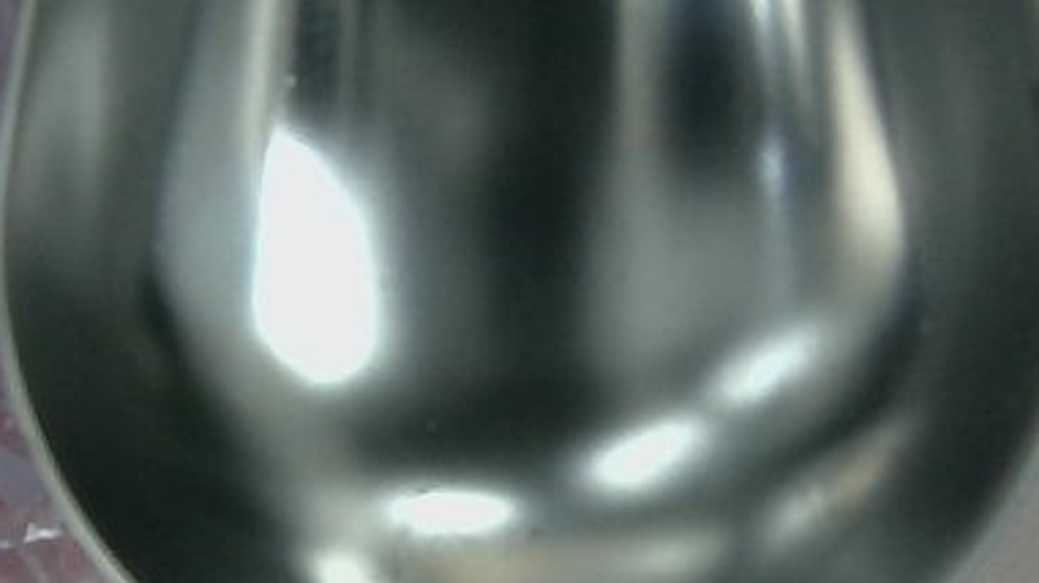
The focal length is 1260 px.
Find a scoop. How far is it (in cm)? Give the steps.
Location: (544, 273)
Edge pixels: (61, 479), (1010, 479)
Span in the image = 1010 - 61 = 949 px
Real span: about 9.4 cm
Depth = focal length * real span / span in the image = 1260 * 9.4 / 949 = 12.5 cm
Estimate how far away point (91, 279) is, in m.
0.12
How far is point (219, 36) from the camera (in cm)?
13.0
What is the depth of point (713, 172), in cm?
13.3
